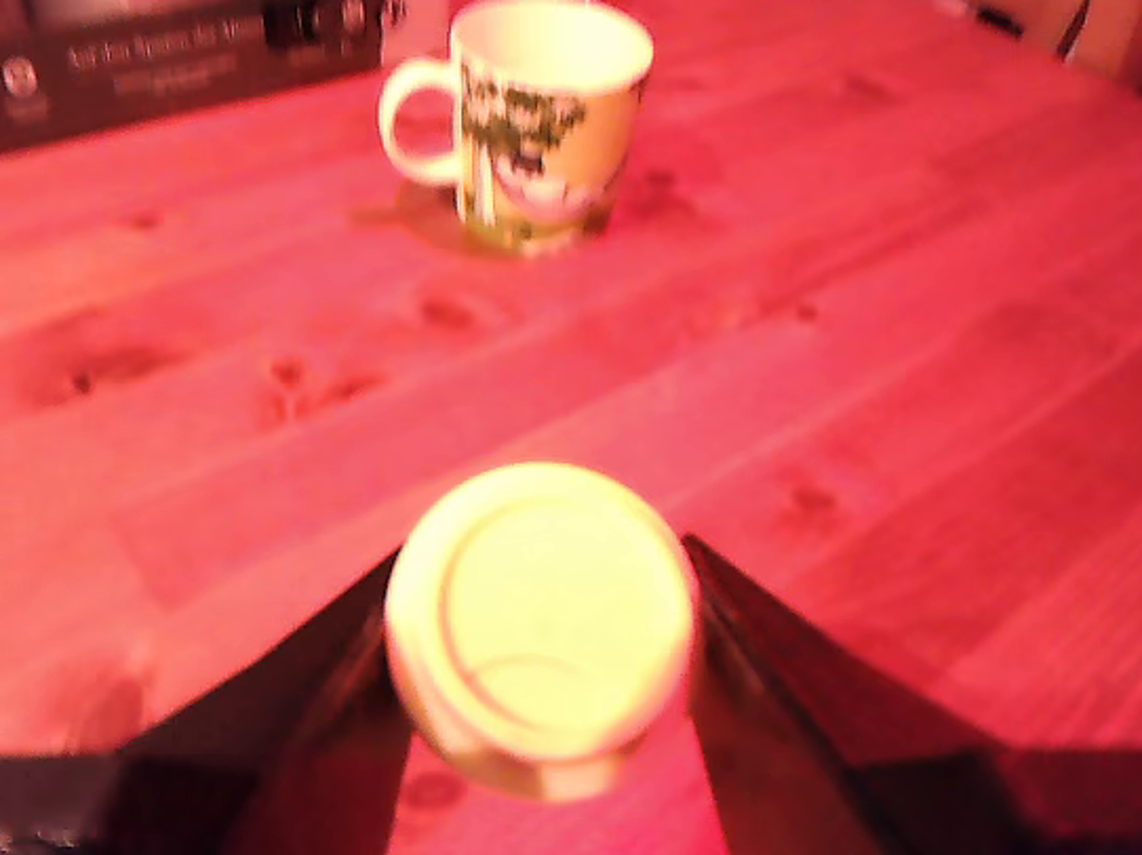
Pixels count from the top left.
Determine the physical width of the pale coffee capsule. Use inches.
=> 1.3
For my depth test, please say which of the yellow-green coffee cup at (x=508, y=175) and the pale coffee capsule is the farther object.
=> yellow-green coffee cup
Find the distance between the pale coffee capsule at (x=540, y=601) and the yellow-green coffee cup at (x=508, y=175). Use inches.
=> 10.9
